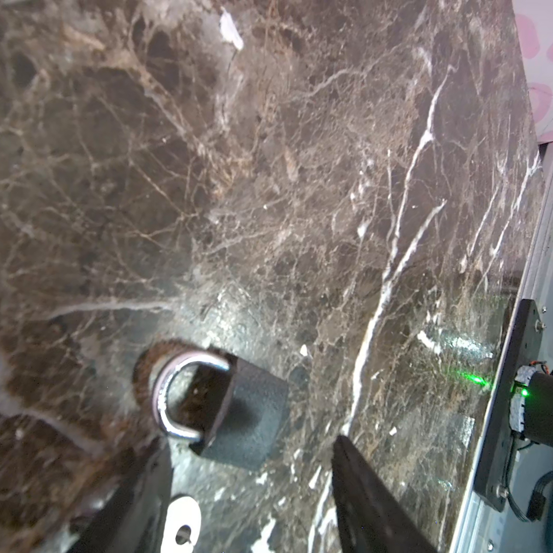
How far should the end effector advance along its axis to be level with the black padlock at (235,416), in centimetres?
1.2
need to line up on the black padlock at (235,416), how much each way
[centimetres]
left 0.4; up 0.1
